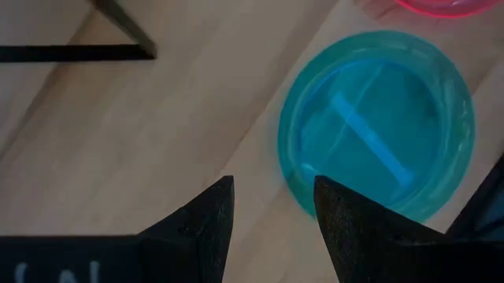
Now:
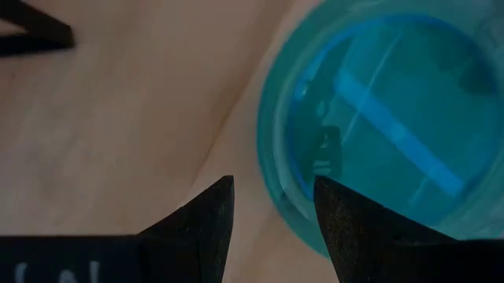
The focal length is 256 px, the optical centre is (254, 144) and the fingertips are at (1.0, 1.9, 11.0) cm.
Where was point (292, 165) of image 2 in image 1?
[299, 156]
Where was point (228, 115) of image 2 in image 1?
[257, 117]
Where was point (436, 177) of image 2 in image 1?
[394, 170]
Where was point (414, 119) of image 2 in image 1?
[383, 130]
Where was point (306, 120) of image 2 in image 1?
[312, 125]
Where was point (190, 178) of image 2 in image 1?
[223, 160]
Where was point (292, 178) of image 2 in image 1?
[299, 164]
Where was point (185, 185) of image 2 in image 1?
[219, 166]
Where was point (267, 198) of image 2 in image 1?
[280, 176]
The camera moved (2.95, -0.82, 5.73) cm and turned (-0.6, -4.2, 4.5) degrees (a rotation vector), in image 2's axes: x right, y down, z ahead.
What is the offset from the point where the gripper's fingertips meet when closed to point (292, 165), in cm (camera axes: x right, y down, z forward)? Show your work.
Match in image 1: (299, 156)
Lens distortion: small
Without the rotation = (299, 156) rotated by (0.6, 4.2, -4.5) degrees = (319, 149)
Parallax in x = 319 - 292 = 27 px
Pixels from centre = 319 - 254 = 65 px
Depth = (focal length * move right - pixels from centre * move ahead) / parallax = (256 * 2.95 - 65 * 5.73) / 27 = (755.2 - 372.45) / 27 = 382.75 / 27 = 14.2 cm
Right of the camera = (x - centre x) * depth / focal length = (292 - 254) * 14.2 / 256 = 2.1 cm
Down from the camera = (y - centre y) * depth / focal length = (165 - 144) * 14.2 / 256 = 1.2 cm
Offset = (right, down, depth) - fingertips = (2.1, 1.2, 14.2) - (1.0, 1.9, 11.0) = (1.1, -0.7, 3.2) cm
Is that point where the fingertips would close? no
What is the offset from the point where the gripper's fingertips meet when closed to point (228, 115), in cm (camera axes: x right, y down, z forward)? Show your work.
Match in image 1: (257, 117)
Lens distortion: small
Without the rotation = (257, 117) rotated by (0.6, 4.2, -4.5) degrees = (274, 113)
Parallax in x = 274 - 228 = 46 px
Pixels from centre = 274 - 254 = 20 px
Depth = (focal length * move right - pixels from centre * move ahead) / parallax = (256 * 2.95 - 20 * 5.73) / 46 = (755.2 - 114.6) / 46 = 640.6 / 46 = 13.9 cm
Right of the camera = (x - centre x) * depth / focal length = (228 - 254) * 13.9 / 256 = -1.4 cm
Down from the camera = (y - centre y) * depth / focal length = (115 - 144) * 13.9 / 256 = -1.6 cm
Offset = (right, down, depth) - fingertips = (-1.4, -1.6, 13.9) - (1.0, 1.9, 11.0) = (-2.4, -3.5, 2.9) cm
Is that point where the fingertips would close? no
